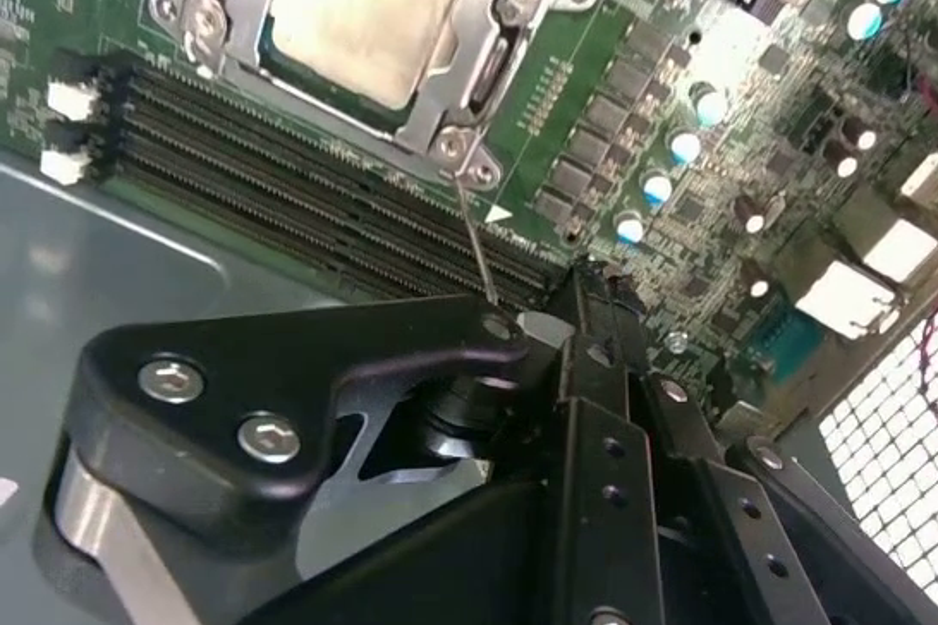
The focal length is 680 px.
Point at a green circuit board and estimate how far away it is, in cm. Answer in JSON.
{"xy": [792, 71], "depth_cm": 18.1}
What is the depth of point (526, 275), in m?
0.217
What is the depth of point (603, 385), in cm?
11.2
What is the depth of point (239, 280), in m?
0.213
